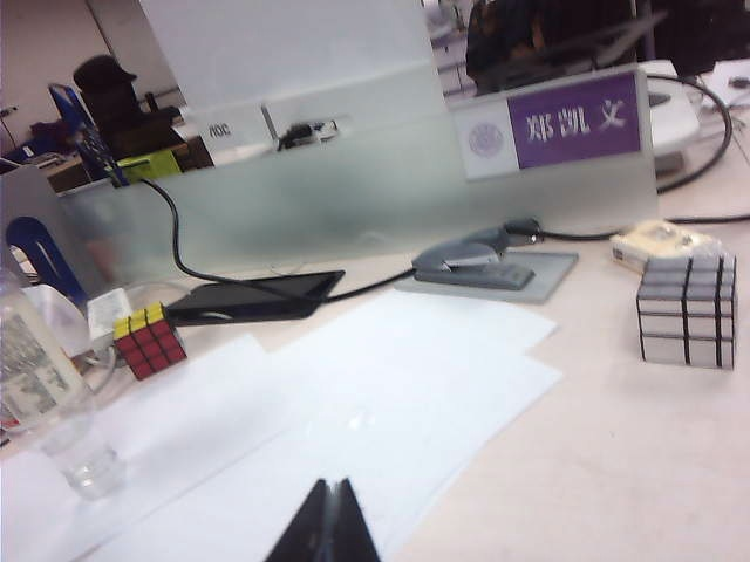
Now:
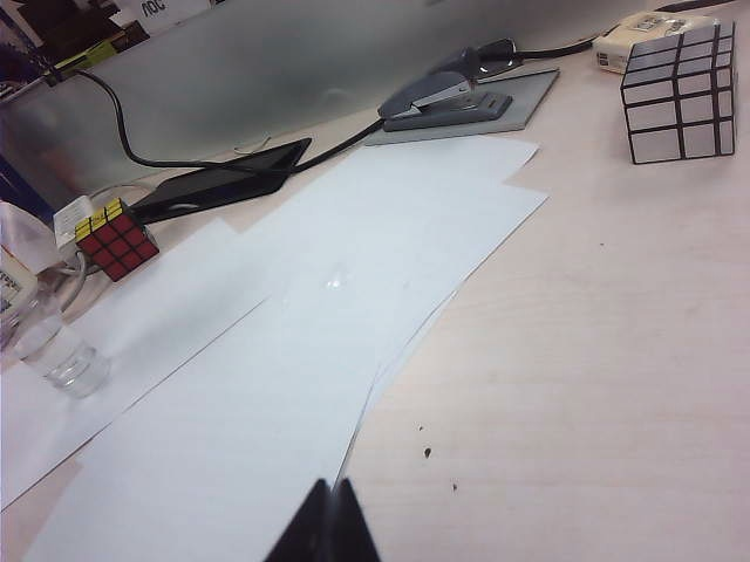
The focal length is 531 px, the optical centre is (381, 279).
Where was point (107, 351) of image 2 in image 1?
[123, 454]
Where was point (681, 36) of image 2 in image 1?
[690, 261]
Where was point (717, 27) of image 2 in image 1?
[721, 259]
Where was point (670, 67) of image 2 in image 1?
[681, 288]
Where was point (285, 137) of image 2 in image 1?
[320, 265]
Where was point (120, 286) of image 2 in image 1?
[143, 386]
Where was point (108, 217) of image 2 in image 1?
[148, 320]
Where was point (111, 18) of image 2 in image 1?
[176, 129]
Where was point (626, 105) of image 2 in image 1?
[640, 312]
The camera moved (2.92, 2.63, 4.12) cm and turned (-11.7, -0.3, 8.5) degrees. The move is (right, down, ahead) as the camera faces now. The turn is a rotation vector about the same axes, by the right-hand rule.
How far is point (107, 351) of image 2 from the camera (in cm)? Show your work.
Match in image 1: (123, 454)
Lens distortion: small
Without the rotation = (123, 454) rotated by (11.7, 0.3, -8.5) degrees = (159, 373)
Shift in x = 159 - 107 = 52 px
Pixels from centre = 159 - 381 = -222 px
Depth = (focal length × move right - pixels from centre × move ahead) / shift = (531 × 2.92 - (-222) × 4.12) / 52 = (1550.52 - (-914.64)) / 52 = 2465.16 / 52 = 47.4 cm
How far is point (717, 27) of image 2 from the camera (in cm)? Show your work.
Match in image 1: (721, 259)
Lens distortion: small
Without the rotation = (721, 259) rotated by (11.7, 0.3, -8.5) degrees = (723, 95)
Shift in y = 95 - 27 = 68 px
Pixels from centre = 95 - 279 = -184 px
Depth = (focal length × move down - pixels from centre × move ahead) / shift = (531 × 2.63 - (-184) × 4.12) / 68 = (1396.53 - (-758.08)) / 68 = 2154.61 / 68 = 31.7 cm
